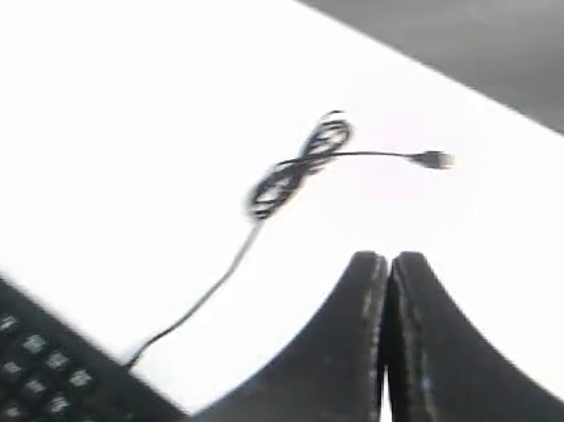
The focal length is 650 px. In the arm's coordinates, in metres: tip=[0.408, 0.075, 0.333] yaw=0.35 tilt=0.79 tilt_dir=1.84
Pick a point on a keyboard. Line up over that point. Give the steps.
Keyboard: pixel (53, 413)
Spot straight below the gripper: (327, 420)
Offset right in the picture ≈ -0.166 m
Offset up in the picture ≈ 0.002 m
Picture right, in the arm's axes = (cos(yaw), sin(yaw)) = (cos(0.35), sin(0.35)) = (0.939, 0.343)
Picture up, in the arm's axes = (-sin(yaw), cos(yaw)) = (-0.343, 0.939)
Move = offset right · picture right + offset up · picture up = -0.166 · (0.939, 0.343) + 0.002 · (-0.343, 0.939) = (-0.157, -0.055) m
Goal = tip + move = (0.408, 0.075) + (-0.157, -0.055) = (0.251, 0.020) m
Length of the move = √((-0.157)² + (-0.055)²) = 0.166 m
Lined up already (within 0.02 m)? 0.166 ≥ 0.02, so no
